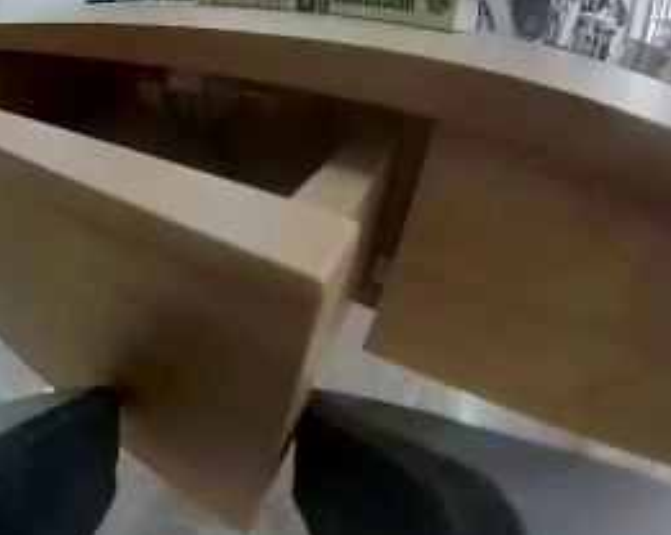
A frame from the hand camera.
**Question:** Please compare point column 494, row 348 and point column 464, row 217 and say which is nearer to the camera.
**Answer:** point column 464, row 217

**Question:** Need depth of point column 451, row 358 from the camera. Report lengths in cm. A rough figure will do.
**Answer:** 17

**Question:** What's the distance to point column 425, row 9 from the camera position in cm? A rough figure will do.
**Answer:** 24

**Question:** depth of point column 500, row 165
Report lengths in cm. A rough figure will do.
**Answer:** 12

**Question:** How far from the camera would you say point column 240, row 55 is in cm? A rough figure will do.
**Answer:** 11

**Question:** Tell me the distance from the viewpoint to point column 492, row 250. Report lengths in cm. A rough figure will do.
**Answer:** 14

